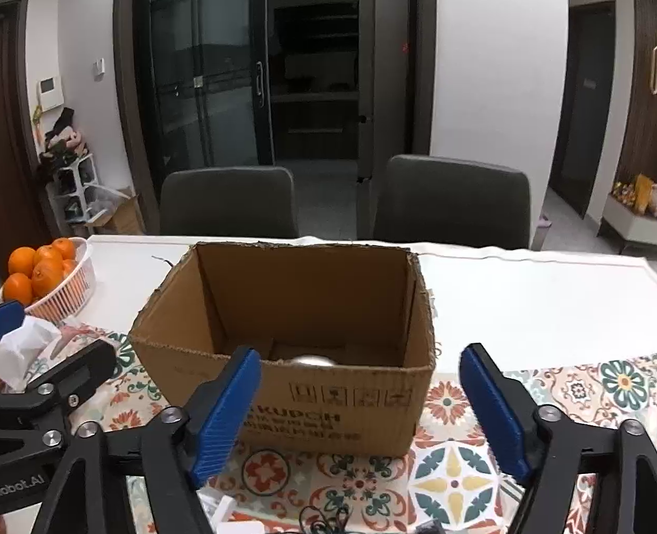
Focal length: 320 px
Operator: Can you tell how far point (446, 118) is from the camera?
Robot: 114.4 cm
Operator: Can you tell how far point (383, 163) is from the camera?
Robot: 153.4 cm
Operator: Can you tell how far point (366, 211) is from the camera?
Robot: 173.9 cm
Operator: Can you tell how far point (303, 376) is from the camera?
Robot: 19.4 cm
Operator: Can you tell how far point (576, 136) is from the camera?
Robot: 225.5 cm
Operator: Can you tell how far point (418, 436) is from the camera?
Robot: 28.5 cm
